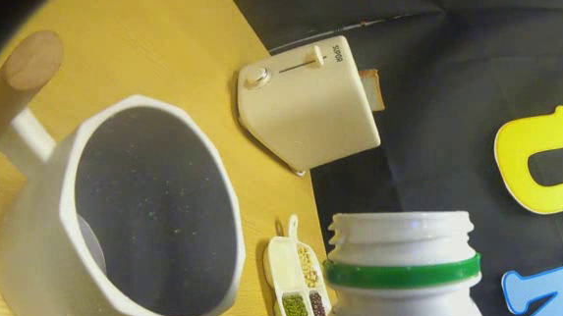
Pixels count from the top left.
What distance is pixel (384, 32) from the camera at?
0.855 m
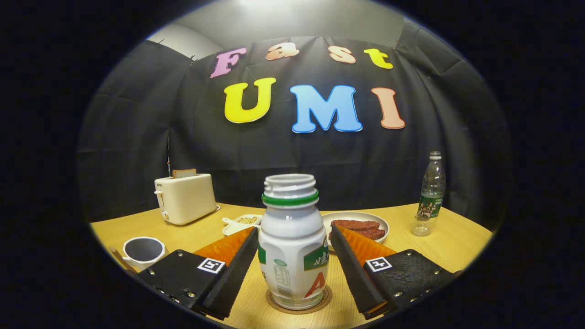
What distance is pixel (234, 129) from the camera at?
0.671 m
